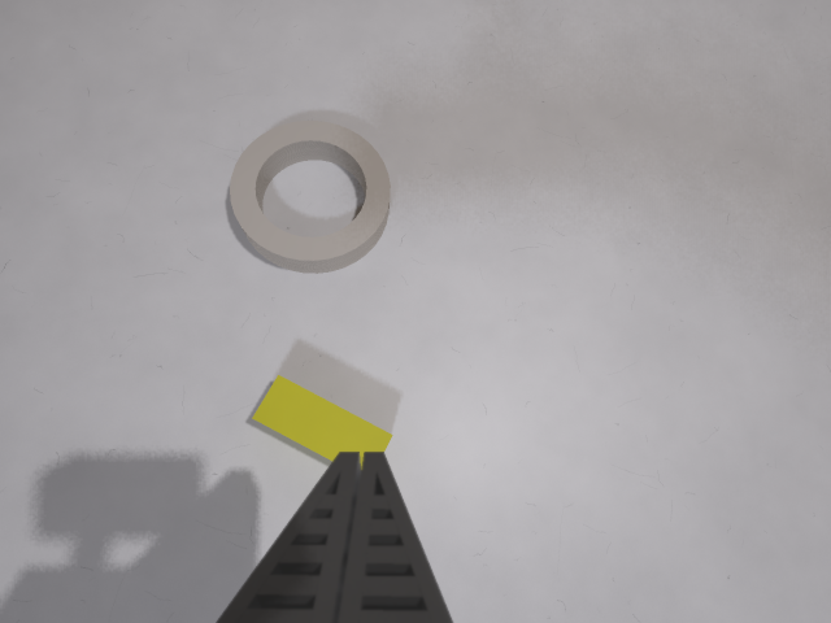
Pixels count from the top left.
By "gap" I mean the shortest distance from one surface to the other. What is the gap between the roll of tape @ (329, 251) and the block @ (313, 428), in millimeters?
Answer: 77 millimeters
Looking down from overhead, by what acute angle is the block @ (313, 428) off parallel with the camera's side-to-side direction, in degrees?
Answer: 27 deg
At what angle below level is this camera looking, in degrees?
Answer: 73 deg
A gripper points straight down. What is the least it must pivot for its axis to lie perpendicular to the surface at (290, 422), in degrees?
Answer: 0 deg
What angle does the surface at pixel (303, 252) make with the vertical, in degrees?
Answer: 89 deg
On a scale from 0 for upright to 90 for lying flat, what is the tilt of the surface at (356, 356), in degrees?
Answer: 90 deg
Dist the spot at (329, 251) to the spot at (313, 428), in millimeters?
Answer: 116 millimeters
